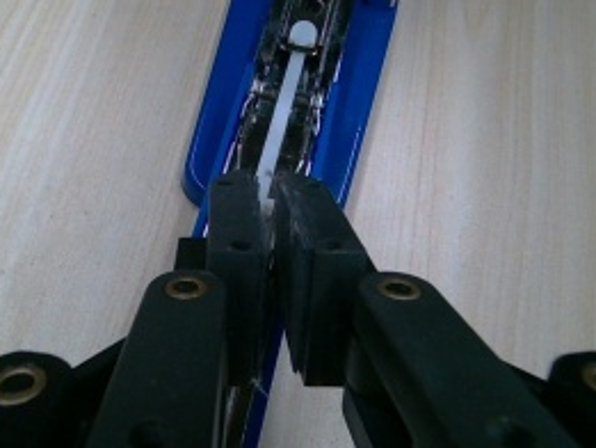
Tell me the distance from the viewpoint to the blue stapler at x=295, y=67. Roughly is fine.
approx. 13 centimetres
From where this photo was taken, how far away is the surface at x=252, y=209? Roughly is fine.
approx. 9 centimetres
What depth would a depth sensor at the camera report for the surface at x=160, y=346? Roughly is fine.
approx. 6 centimetres
